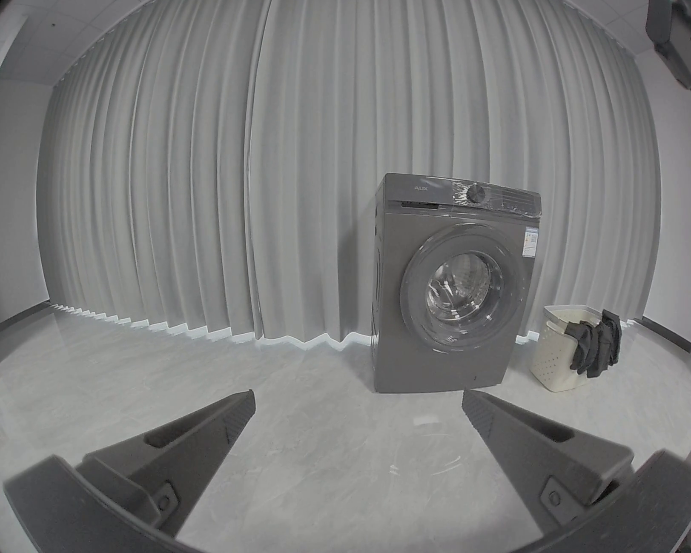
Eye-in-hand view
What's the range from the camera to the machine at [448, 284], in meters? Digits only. 0.810
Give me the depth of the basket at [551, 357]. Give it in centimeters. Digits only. 73.4
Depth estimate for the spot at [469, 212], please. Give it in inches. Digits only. 25.4
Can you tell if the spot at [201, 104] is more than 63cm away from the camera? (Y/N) Y
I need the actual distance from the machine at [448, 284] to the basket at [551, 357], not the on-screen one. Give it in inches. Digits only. 25.3
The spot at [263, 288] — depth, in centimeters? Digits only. 117.7
